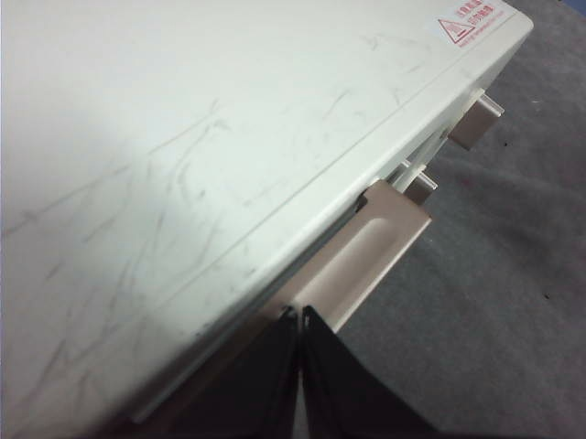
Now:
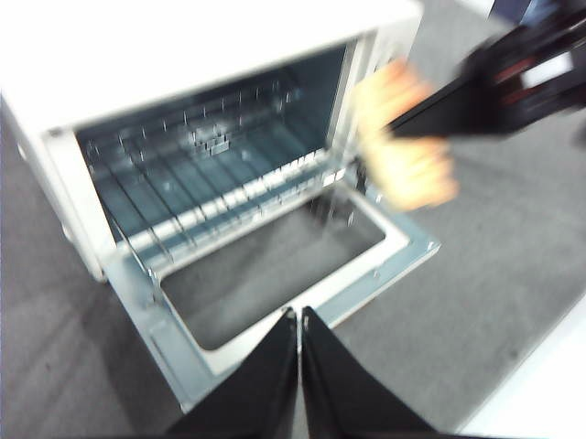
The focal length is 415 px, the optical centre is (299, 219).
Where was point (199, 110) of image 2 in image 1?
hidden
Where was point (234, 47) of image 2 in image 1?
[233, 212]
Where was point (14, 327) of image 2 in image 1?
out of view
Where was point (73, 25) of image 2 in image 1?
out of view
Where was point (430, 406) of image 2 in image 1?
out of view
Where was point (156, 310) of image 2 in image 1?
out of view
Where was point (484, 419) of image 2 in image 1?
out of view
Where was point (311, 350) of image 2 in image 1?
on the gripper
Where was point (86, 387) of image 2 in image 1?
out of view
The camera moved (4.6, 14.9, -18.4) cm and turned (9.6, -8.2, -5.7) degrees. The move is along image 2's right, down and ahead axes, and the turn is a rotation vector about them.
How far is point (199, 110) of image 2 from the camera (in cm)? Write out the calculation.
Match in image 1: hidden, so can't triangulate
Depth ~ 49.5 cm
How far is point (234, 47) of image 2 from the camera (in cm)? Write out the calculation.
Match in image 1: (233, 212)
Lens distortion: small
Without the rotation = (233, 212) rotated by (-9.6, 8.2, 5.7) degrees = (290, 278)
Parallax in y = 278 - 47 = 231 px
Pixels from centre = 278 - 219 = 59 px
Depth = (focal length * move down - pixels from centre * move ahead) / parallax = (415 * 14.9 - 59 * (-18.4)) / 231 = (6183.5 - (-1085.6)) / 231 = 7269.1 / 231 = 31.5 cm
